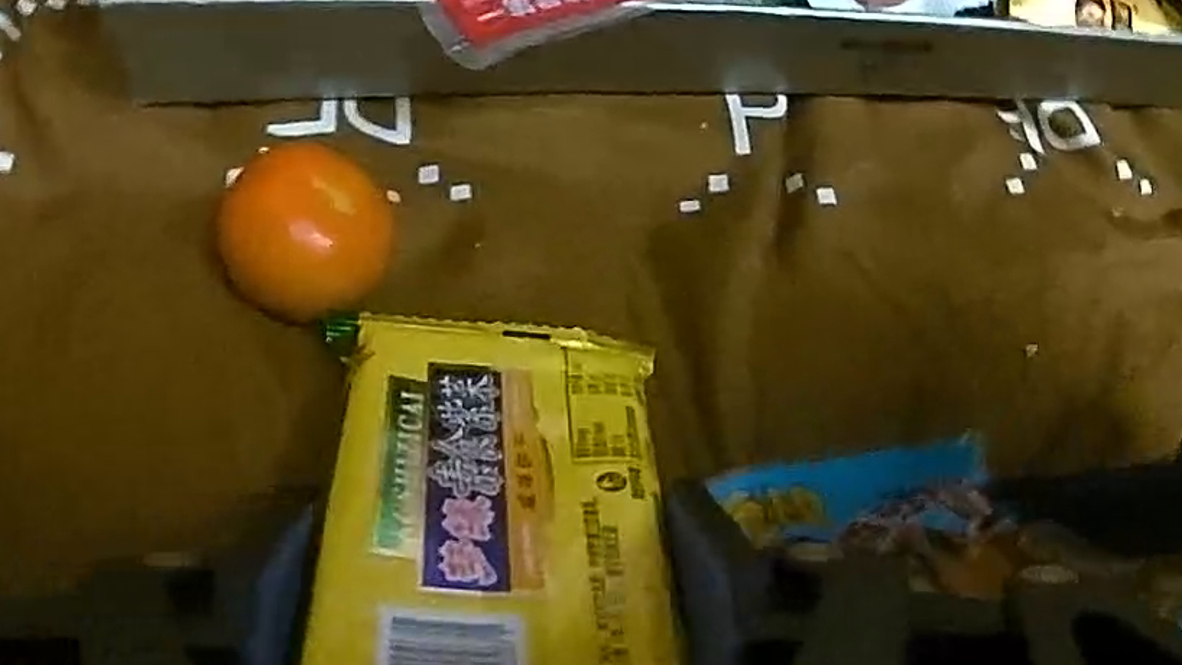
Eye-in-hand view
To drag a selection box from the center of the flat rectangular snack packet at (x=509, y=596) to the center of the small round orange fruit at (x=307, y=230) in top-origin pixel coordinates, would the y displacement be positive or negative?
negative
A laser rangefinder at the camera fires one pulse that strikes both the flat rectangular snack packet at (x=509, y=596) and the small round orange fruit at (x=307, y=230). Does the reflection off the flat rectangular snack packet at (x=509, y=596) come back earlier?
yes
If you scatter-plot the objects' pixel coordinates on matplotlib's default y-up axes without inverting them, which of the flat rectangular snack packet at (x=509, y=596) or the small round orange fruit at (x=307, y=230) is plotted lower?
the small round orange fruit
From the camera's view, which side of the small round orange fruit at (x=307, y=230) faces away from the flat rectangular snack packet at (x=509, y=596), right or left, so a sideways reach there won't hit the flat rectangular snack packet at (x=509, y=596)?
left
